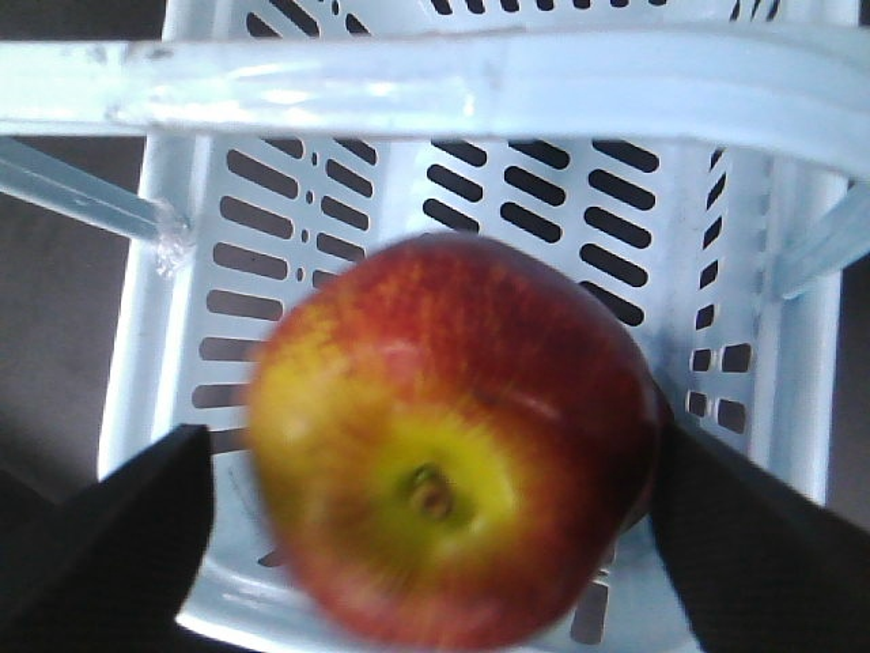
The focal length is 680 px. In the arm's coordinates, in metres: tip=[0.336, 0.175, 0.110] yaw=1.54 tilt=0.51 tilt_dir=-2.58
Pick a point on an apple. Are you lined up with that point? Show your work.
Apple: pixel (456, 441)
Where the gripper would land: (435, 478)
Error right in the image ~ 0.006 m
Error up in the image ~ 0.008 m
Image right, in the arm's axes = (cos(yaw), sin(yaw)) = (cos(1.54), sin(1.54)) = (0.031, 1.000)
Image up, in the arm's axes = (-sin(yaw), cos(yaw)) = (-1.000, 0.031)
Move = error right * image right + error up * image up = 0.006 * (0.031, 1.000) + 0.008 * (-1.000, 0.031) = (-0.008, 0.006) m
New position = tip + move = (0.336, 0.175) + (-0.008, 0.006) = (0.328, 0.181) m
Length of the move = sqrt((-0.008)**2 + 0.006**2) = 0.010 m
Lined up (within 0.02 m)? 0.010 < 0.02, so yes
